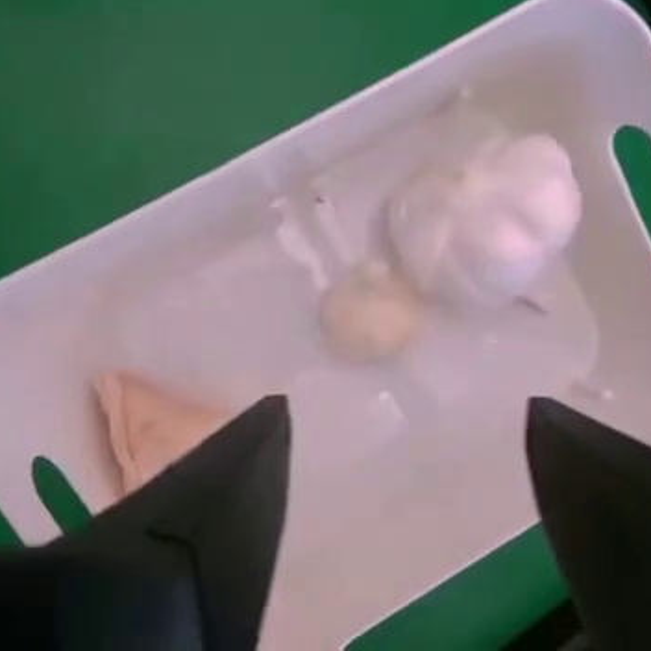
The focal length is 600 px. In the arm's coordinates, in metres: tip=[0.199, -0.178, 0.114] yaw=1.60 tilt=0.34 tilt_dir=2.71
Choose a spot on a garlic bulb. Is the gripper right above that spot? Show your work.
Garlic bulb: at (487, 219)
Spot straight below the gripper: (329, 353)
Offset right in the picture ≈ 0.042 m
Offset up in the picture ≈ 0.046 m
Picture right, in the arm's axes = (cos(yaw), sin(yaw)) = (cos(1.60), sin(1.60)) = (-0.029, 1.000)
Picture up, in the arm's axes = (-sin(yaw), cos(yaw)) = (-1.000, -0.029)
Move = offset right × picture right + offset up × picture up = 0.042 × (-0.029, 1.000) + 0.046 × (-1.000, -0.029) = (-0.047, 0.041) m
New position = tip + move = (0.199, -0.178) + (-0.047, 0.041) = (0.152, -0.137) m
Distance to move = √((-0.047)² + 0.041²) = 0.062 m
Lined up (within 0.02 m)? 0.062 ≥ 0.02, so no
